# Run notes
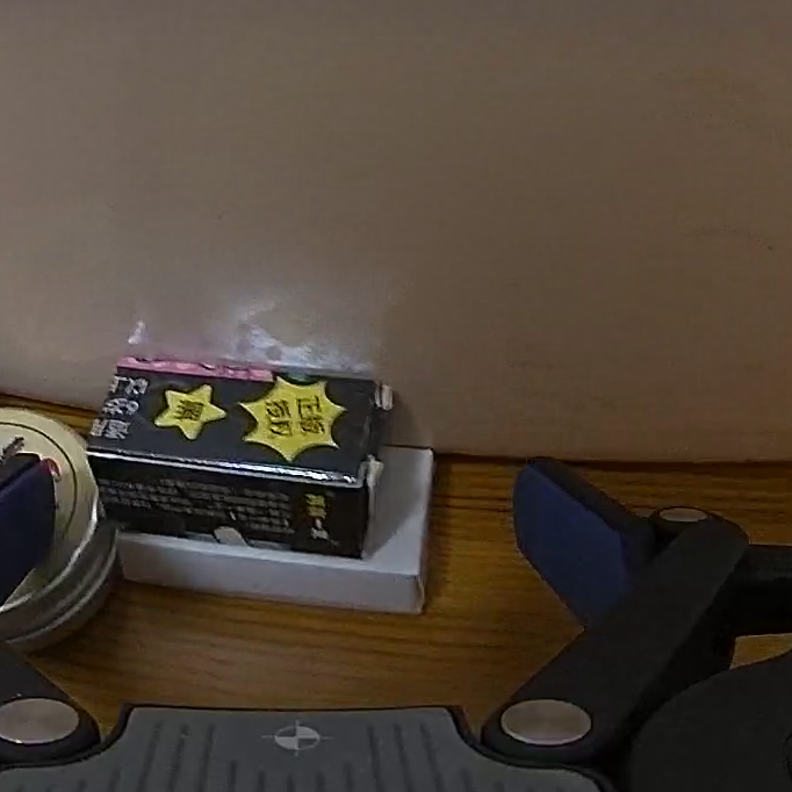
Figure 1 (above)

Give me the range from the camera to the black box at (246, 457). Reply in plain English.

The distance from the camera to the black box at (246, 457) is 0.140 metres.

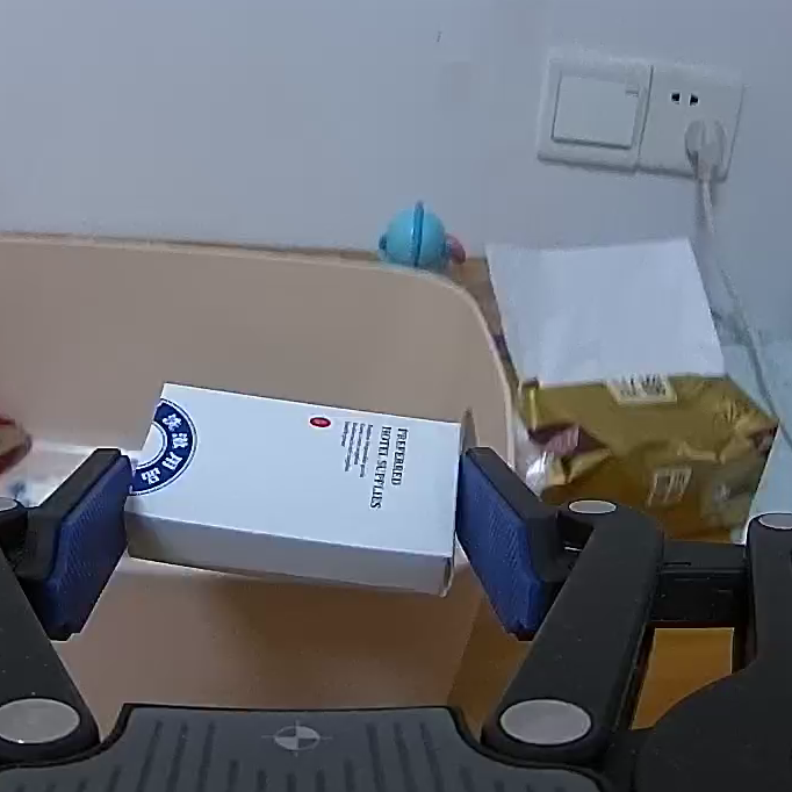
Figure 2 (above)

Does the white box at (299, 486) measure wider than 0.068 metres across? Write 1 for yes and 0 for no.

0

